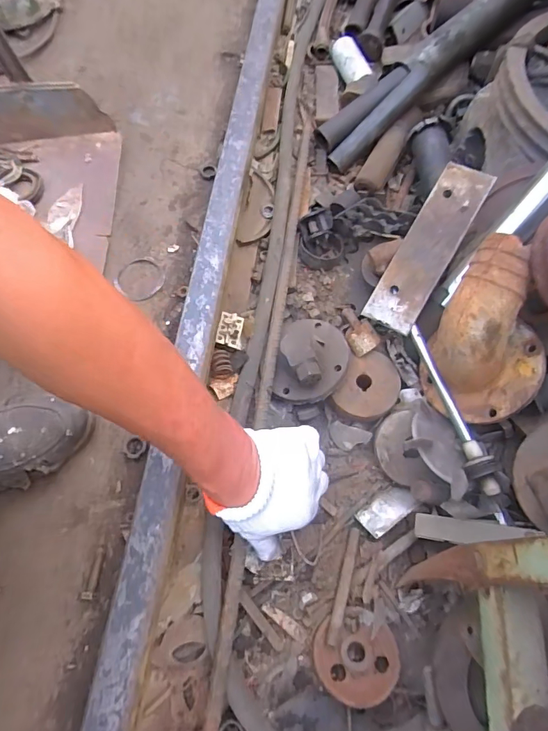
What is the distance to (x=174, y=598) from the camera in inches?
16.44

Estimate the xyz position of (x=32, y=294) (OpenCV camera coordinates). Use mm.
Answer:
(-132, -38, 235)

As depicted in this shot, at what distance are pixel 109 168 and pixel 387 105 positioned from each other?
1.398 feet

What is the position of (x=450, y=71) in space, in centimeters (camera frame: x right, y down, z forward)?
(26.8, -44.7, 65.6)

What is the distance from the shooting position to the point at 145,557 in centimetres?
38.7

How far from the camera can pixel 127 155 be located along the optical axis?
68.9cm

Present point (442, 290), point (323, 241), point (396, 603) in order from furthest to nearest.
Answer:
point (323, 241) > point (442, 290) > point (396, 603)

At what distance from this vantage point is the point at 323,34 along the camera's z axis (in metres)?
0.742

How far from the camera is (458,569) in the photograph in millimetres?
340

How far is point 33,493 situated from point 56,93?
57.2 centimetres

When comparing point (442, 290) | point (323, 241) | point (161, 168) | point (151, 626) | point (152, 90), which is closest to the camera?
point (151, 626)

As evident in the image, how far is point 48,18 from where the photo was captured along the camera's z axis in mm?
820

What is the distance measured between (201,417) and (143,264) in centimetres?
36.8

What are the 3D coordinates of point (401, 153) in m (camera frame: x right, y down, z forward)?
(0.187, -0.310, 0.632)

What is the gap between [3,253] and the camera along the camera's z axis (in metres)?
0.222

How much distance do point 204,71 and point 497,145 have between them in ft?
1.732

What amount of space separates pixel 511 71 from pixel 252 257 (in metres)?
0.392

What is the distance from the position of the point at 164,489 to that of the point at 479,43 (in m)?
0.755

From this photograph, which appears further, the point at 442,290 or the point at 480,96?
the point at 480,96

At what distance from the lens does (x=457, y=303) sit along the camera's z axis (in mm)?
417

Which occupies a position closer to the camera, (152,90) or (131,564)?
(131,564)

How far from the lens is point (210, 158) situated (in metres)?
0.688

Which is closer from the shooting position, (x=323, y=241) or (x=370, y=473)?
(x=370, y=473)
